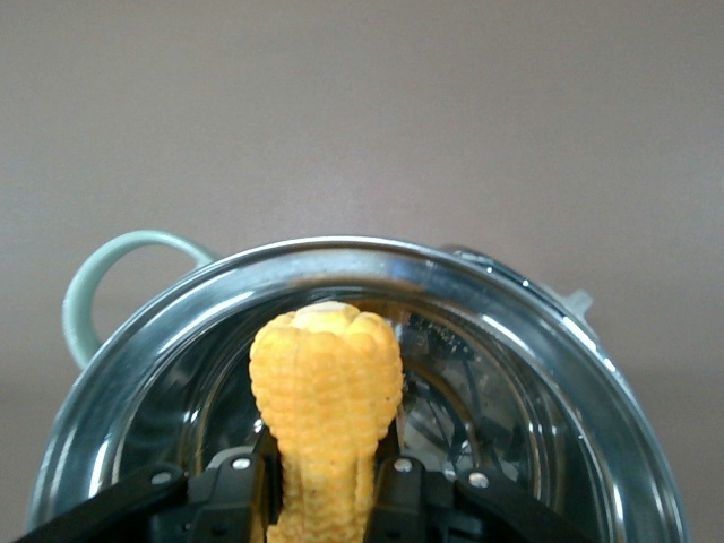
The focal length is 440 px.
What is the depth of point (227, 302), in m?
0.17
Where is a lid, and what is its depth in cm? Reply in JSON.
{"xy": [514, 389], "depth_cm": 19.7}
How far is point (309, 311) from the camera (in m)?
0.14
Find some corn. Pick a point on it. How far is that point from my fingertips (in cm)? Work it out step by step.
Where the fingertips would meet: pixel (335, 432), depth ≈ 16.4 cm
Corn: pixel (325, 367), depth ≈ 12.2 cm
Ahead = object depth - fingertip depth = 12.2 - 16.4 = -4.2 cm
Right of the fingertips ≈ 0.0 cm
Down from the fingertips ≈ -3.4 cm
Straight-line distance = √(ahead² + right² + down²) = √((-4.2)² + 0.0² + (-3.4)²) = 5.4 cm
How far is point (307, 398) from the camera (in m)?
0.12
